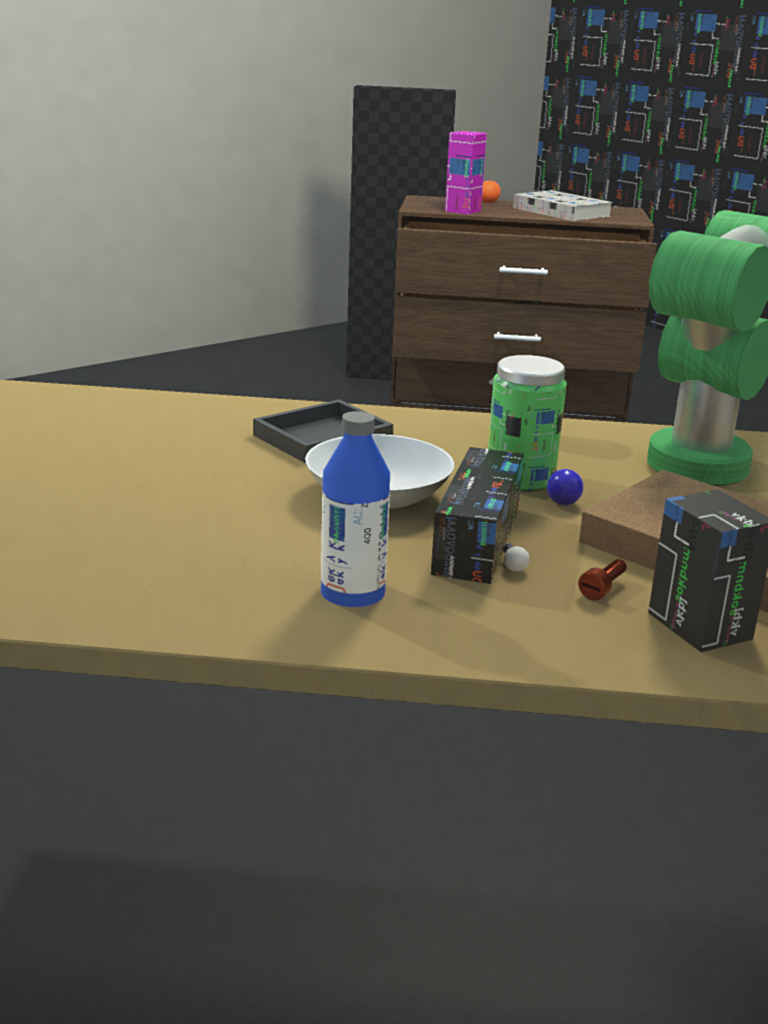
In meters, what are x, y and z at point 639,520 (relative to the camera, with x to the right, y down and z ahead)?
(0.275, 0.009, 1.204)

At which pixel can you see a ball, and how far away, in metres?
(565, 487), 1.299 metres

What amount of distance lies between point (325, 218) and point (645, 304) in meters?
2.387

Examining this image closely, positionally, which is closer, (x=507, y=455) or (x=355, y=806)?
(x=507, y=455)

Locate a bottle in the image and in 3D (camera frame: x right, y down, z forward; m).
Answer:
(355,517), at (-0.027, 0.005, 1.043)

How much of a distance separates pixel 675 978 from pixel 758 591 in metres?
0.911

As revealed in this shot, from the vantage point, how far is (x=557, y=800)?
6.732 feet

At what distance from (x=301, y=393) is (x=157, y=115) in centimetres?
116.2

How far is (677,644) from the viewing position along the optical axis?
104.3 centimetres

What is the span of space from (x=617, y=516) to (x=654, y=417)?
2916 mm

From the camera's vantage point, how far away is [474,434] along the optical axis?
1532 mm

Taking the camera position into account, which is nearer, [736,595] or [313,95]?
[736,595]

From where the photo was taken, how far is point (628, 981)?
1675 millimetres

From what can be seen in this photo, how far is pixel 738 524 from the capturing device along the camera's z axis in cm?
99.6

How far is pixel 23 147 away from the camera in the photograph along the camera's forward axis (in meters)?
3.869

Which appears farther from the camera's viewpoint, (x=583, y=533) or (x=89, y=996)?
(x=89, y=996)

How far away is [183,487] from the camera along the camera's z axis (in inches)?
52.32

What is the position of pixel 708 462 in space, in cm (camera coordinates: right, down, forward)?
(40.0, -6.1, 138.2)

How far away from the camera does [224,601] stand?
42.65 inches
